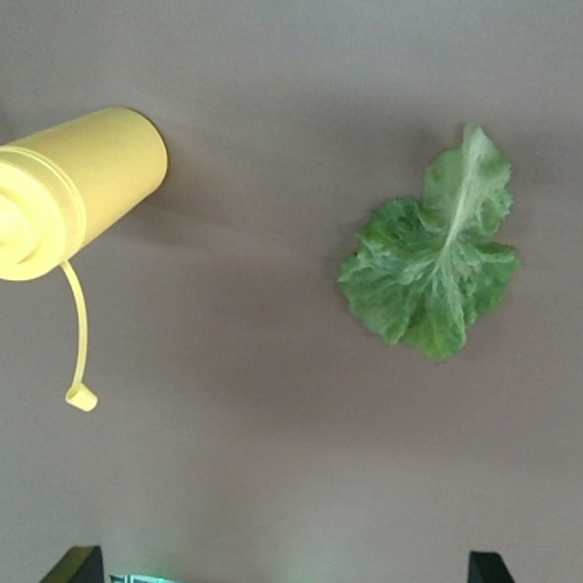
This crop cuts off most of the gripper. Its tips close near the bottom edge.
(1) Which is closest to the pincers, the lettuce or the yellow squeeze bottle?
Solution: the yellow squeeze bottle
